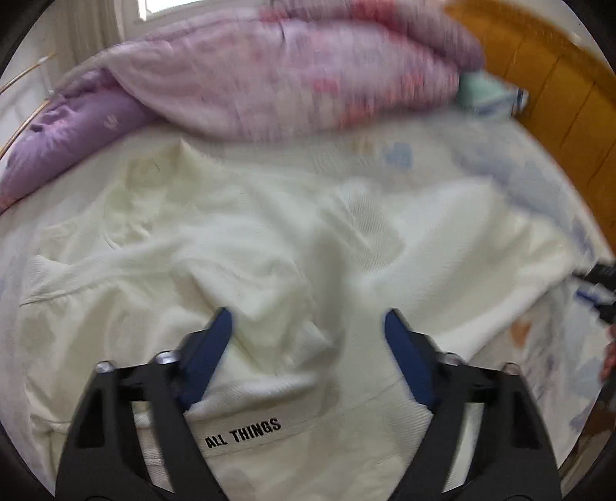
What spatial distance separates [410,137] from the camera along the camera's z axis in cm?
37.5

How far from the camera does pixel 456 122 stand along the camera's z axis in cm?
45.9

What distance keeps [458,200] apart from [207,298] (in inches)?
11.26

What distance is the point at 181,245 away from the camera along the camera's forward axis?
0.22 m

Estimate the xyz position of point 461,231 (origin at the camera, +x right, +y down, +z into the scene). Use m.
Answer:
(0.161, -0.019, 0.208)

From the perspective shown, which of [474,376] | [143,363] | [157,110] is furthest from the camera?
[157,110]

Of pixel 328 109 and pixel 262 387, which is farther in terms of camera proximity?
pixel 328 109

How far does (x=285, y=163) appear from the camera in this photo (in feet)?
1.00

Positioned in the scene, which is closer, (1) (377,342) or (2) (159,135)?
(1) (377,342)

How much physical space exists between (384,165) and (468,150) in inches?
10.06

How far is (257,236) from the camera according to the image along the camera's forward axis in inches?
9.33

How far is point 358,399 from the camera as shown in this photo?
153 mm

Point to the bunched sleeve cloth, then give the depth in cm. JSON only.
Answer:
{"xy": [277, 331], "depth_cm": 18.7}

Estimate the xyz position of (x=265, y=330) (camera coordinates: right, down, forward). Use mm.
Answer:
(-35, 68, 186)

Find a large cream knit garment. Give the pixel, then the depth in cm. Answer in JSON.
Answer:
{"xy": [269, 239], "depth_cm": 23.6}

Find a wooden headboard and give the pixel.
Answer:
(558, 88)

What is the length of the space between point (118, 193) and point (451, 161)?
1.819 feet

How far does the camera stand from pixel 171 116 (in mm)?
326

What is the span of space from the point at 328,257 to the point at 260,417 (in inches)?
6.19

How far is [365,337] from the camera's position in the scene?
0.596 feet
